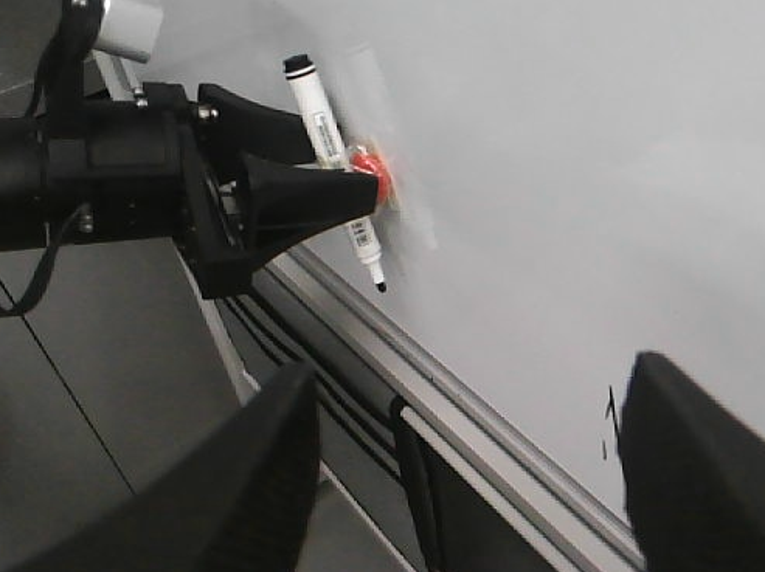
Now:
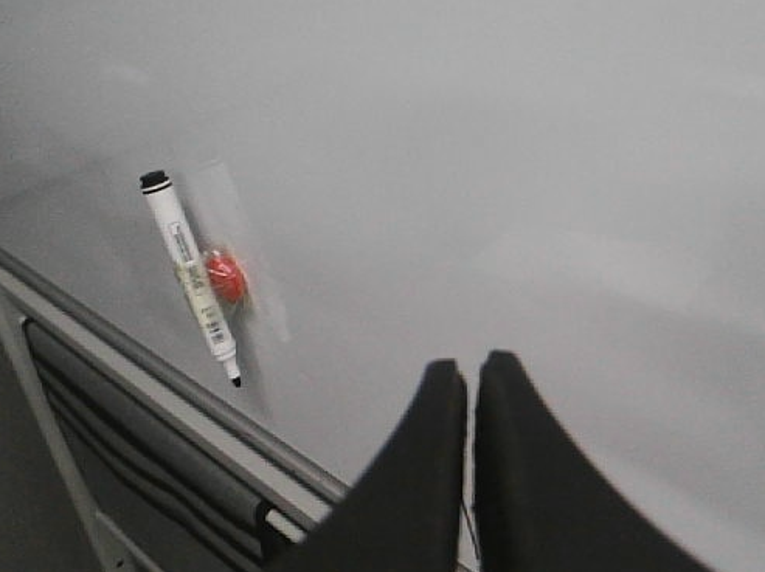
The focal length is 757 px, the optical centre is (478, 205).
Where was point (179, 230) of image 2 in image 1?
[323, 120]
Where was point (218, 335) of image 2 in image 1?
[362, 237]
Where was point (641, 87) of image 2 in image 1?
out of view
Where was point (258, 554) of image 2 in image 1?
[391, 444]
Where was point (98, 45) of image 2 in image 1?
out of view
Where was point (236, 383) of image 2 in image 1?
[381, 288]
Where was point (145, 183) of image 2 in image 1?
[288, 68]
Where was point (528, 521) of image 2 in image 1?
on the gripper
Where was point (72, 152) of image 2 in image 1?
[218, 30]
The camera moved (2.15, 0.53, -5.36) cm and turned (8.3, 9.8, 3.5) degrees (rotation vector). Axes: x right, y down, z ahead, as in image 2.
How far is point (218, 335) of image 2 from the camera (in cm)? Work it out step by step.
Match in image 1: (362, 237)
Lens distortion: small
Corrected for the turn = (362, 237) rotated by (-8.3, -9.8, -3.5) degrees = (227, 364)
Parallax in y = 364 - 335 = 29 px
Pixels from centre = 364 - 205 = 159 px
Depth = (focal length * move down - pixels from centre * move ahead) / parallax = (757 * 0.53 - 159 * (-5.36)) / 29 = (401.21 - (-852.24)) / 29 = 1253.45 / 29 = 43.2 cm
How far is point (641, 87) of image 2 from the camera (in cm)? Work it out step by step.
Match in image 1: out of view, so can't triangulate
Depth by eye ~ 22.6 cm
